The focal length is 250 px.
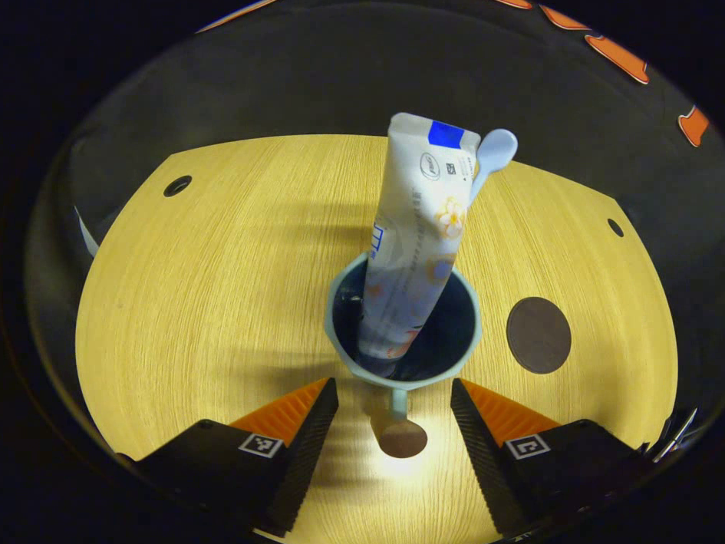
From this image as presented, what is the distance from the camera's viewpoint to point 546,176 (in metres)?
0.41

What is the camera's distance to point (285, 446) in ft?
0.22

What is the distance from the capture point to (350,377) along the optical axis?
199mm

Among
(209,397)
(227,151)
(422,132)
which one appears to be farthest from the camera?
(227,151)

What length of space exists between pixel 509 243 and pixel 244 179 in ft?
1.31

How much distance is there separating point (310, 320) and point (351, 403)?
3.69 inches

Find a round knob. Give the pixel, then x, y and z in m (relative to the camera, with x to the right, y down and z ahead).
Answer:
[402,440], at (0.015, 0.083, 0.087)

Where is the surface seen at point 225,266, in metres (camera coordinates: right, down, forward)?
(-0.155, -0.010, 0.256)

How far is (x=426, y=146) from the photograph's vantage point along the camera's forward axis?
8.3 centimetres

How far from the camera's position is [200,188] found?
0.33 meters

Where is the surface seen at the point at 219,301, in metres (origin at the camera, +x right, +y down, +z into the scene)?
(-0.152, 0.031, 0.233)

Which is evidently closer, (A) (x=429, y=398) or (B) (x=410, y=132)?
(B) (x=410, y=132)

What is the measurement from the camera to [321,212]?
1.001 feet

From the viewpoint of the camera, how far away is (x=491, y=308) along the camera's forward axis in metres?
0.24

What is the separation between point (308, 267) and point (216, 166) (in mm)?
319

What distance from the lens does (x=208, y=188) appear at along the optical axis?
33.1cm

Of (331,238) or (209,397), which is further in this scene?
(331,238)

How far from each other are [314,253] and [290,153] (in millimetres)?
250
